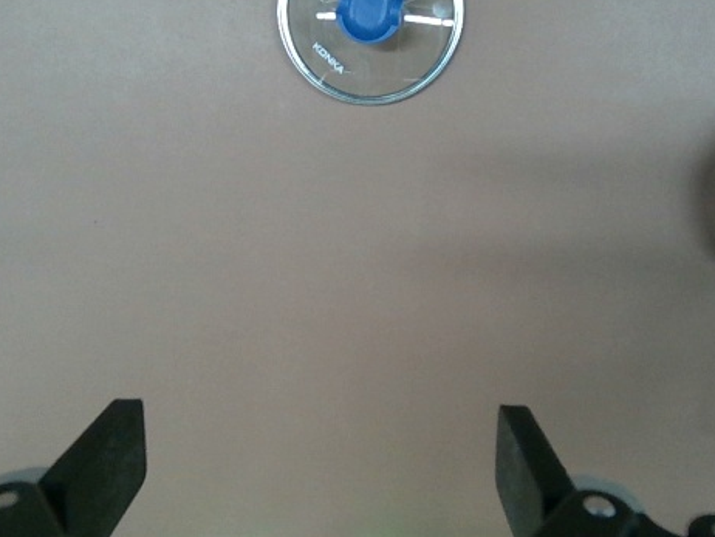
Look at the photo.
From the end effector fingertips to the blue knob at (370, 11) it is 16 inches.
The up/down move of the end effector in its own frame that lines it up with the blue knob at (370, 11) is 8 inches up.
